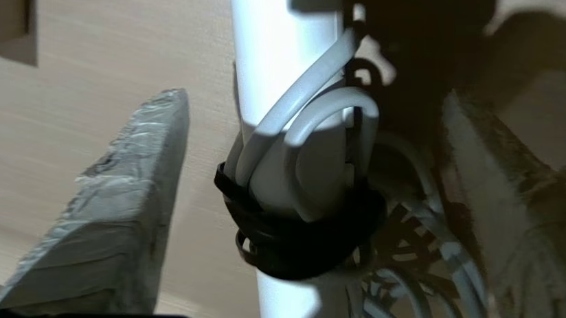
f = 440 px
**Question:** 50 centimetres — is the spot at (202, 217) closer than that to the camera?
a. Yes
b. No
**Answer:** a. Yes

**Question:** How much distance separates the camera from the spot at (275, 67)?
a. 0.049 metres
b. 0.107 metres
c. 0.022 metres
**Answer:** b. 0.107 metres

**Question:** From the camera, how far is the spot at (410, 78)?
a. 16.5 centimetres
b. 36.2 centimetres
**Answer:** a. 16.5 centimetres

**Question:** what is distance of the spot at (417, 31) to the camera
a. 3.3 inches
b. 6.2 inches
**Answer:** b. 6.2 inches

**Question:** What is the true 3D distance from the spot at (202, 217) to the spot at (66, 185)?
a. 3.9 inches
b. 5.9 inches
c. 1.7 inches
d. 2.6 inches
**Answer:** d. 2.6 inches

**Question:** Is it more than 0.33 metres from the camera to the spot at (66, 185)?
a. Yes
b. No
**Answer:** b. No

